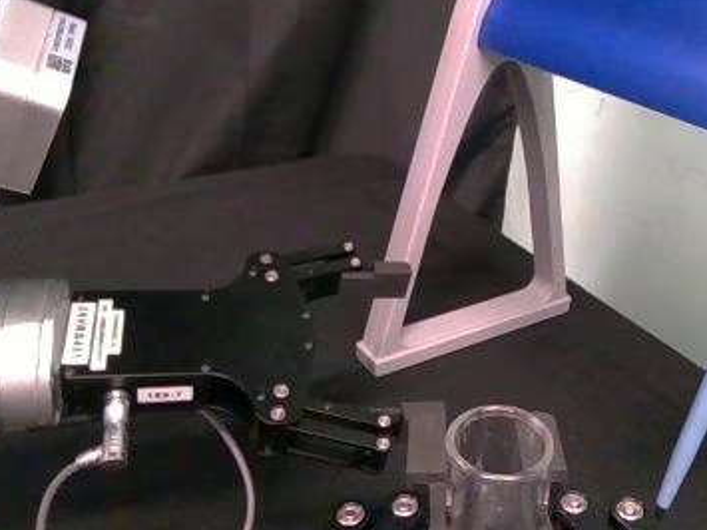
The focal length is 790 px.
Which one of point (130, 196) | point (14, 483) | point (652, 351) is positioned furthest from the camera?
point (130, 196)

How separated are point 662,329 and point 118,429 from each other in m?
0.79

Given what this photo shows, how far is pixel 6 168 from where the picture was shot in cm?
22.6

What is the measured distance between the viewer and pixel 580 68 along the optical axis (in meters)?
0.37

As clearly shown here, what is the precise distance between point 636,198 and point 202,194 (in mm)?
515

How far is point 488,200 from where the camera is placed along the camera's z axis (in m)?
0.96

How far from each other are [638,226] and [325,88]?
16.53 inches

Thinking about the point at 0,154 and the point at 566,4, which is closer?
the point at 0,154

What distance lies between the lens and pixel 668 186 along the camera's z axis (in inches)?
34.38

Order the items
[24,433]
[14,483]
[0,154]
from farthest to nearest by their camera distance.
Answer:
1. [24,433]
2. [14,483]
3. [0,154]

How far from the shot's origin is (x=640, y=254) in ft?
3.09

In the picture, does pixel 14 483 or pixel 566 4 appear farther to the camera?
pixel 14 483

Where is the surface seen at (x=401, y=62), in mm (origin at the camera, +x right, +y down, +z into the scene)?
(51, -216, 821)

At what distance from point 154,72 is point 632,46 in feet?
1.70

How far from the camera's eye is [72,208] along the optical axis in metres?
0.72

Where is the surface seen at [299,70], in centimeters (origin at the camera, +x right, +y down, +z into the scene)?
(-5.3, -19.3, 77.1)

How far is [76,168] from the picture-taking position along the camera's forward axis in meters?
0.79

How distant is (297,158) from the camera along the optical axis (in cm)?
83.0

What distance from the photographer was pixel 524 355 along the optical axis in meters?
0.53

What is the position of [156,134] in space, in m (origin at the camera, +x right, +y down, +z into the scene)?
(-0.191, -0.129, 0.774)

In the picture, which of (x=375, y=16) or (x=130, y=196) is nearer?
(x=130, y=196)

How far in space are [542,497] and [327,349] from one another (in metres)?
0.40

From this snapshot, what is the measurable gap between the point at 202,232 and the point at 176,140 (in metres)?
0.14
